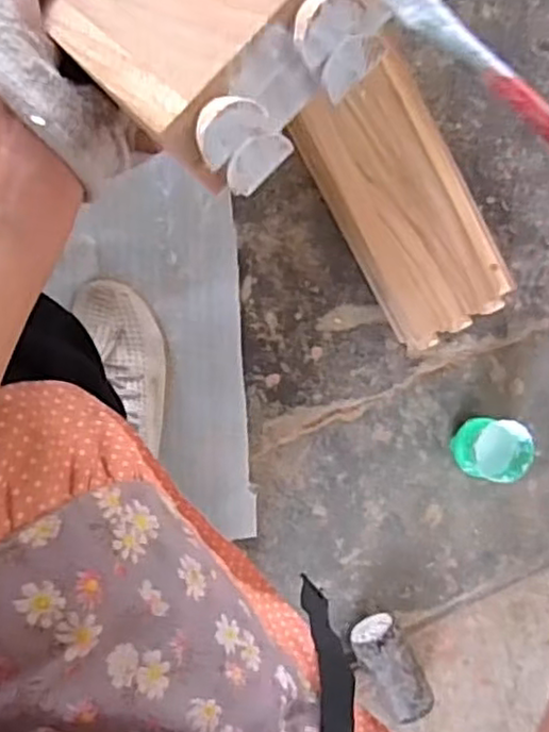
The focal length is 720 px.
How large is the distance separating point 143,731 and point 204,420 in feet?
1.416

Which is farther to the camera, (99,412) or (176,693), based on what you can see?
(99,412)

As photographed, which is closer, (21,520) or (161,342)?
(21,520)

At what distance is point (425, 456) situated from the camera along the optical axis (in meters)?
0.775

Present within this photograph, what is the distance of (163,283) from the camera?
73.6 cm

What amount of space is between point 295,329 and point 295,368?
4.1 centimetres

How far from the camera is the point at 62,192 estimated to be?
27.0cm

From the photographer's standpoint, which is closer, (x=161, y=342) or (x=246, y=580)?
(x=246, y=580)

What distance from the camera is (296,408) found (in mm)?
755

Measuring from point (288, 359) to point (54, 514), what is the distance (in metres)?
0.468

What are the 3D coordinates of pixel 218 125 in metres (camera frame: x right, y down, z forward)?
(-0.016, -0.069, 0.210)

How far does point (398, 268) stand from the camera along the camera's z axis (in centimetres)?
73.4

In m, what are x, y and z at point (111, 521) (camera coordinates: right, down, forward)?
(-0.076, 0.072, 0.325)

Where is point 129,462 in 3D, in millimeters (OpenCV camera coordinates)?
(-73, 49, 355)

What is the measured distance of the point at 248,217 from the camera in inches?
29.85

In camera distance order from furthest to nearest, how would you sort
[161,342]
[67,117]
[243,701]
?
[161,342]
[243,701]
[67,117]

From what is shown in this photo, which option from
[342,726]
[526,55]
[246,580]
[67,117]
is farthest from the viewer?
[526,55]

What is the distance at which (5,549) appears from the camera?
29.1 cm

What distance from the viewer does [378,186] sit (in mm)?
723

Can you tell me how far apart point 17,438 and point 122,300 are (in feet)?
1.331

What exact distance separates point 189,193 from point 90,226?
0.342 ft

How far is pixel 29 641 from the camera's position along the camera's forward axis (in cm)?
29.9

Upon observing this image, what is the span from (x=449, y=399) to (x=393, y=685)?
0.303 meters
